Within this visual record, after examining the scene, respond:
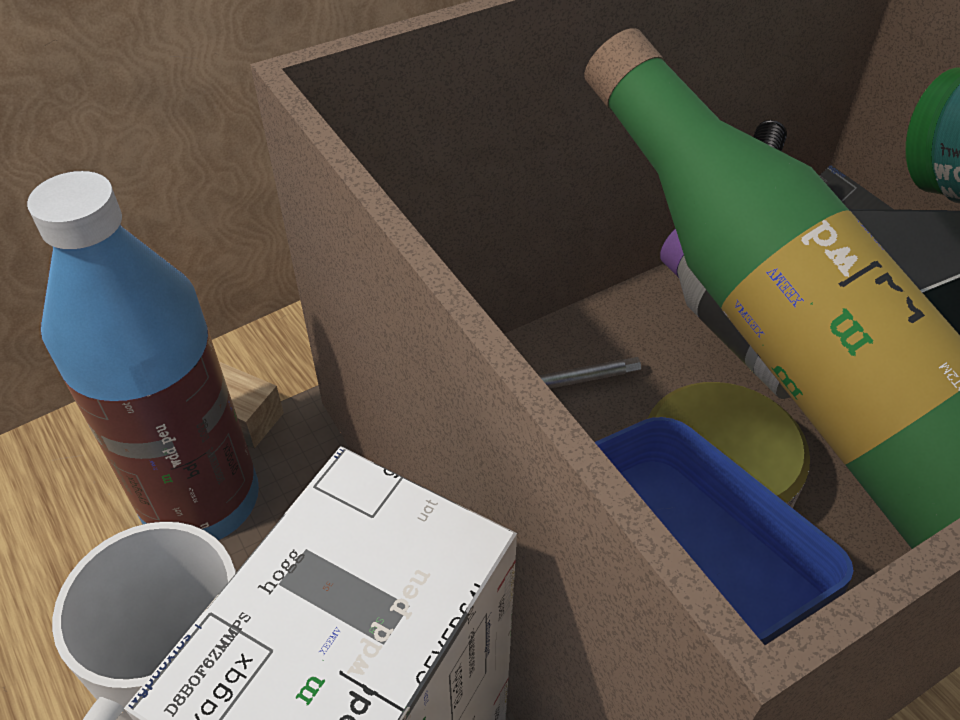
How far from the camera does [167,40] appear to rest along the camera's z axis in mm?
778

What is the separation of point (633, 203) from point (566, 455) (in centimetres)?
33.6

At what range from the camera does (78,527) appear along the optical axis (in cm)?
47.2

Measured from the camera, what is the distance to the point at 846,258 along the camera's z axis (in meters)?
0.318

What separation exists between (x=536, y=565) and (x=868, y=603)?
0.110 metres

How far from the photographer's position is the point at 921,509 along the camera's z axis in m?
0.306

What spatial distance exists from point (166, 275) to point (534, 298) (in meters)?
0.246

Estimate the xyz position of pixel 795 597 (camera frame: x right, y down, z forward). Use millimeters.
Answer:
(136, 102, 383)

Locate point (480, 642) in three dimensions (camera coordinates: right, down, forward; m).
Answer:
(0.000, 0.086, 0.271)

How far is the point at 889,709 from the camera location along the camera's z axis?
373mm

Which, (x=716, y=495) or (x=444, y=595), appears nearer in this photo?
(x=444, y=595)

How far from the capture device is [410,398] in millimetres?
346

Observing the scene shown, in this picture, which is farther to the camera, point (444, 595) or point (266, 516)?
point (266, 516)

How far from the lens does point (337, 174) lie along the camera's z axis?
31.4cm

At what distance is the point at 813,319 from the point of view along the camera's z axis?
318mm

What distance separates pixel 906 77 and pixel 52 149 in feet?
2.221

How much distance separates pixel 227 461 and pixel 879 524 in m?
0.337

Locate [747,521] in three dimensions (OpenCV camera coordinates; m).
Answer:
(0.124, 0.075, 0.412)

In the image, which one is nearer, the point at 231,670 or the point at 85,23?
the point at 231,670

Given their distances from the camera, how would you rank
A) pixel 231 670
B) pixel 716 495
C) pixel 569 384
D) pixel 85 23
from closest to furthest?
pixel 231 670 < pixel 716 495 < pixel 569 384 < pixel 85 23

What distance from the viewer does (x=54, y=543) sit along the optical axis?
0.465 meters

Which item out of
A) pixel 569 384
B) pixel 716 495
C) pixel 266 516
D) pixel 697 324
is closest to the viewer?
pixel 716 495

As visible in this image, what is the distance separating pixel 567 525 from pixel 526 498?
2.4 cm
